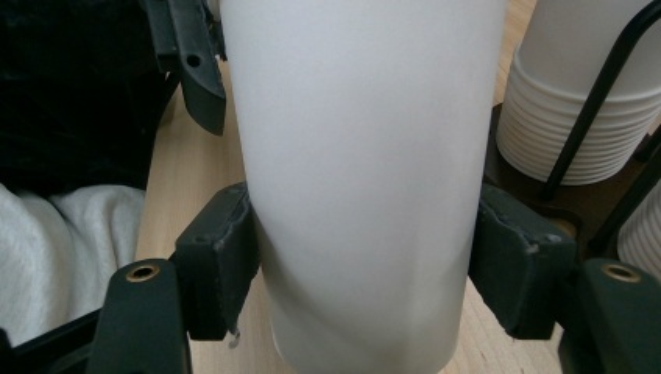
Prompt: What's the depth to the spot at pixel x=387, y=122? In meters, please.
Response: 0.058m.

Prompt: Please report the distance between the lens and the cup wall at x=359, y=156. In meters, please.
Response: 0.061m.

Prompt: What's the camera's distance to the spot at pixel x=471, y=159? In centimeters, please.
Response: 6.8cm.

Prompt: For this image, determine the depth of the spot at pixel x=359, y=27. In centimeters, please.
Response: 5.2cm.

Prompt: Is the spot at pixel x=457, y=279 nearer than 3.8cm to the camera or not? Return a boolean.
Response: False

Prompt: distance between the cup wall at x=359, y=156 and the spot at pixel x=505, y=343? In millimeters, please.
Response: 163mm.

